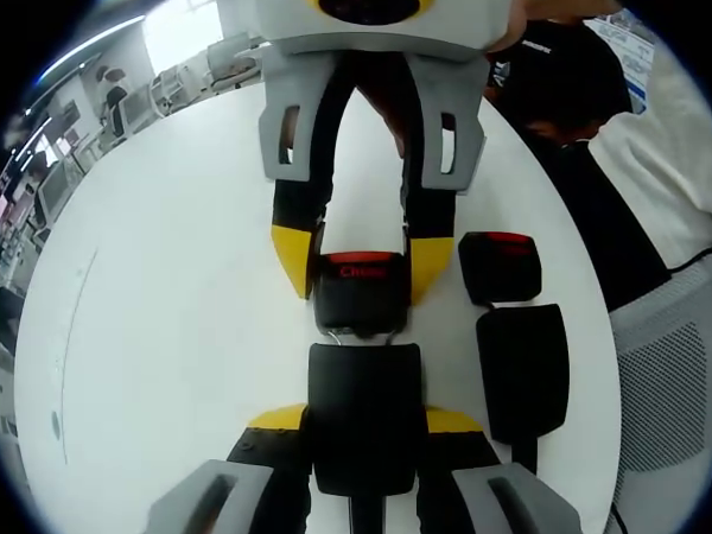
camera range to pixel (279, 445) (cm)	6.6
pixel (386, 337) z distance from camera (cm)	13.8
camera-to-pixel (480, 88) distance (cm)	7.3
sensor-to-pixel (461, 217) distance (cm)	18.8
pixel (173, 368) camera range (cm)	12.9
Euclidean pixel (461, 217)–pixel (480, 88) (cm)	12.4
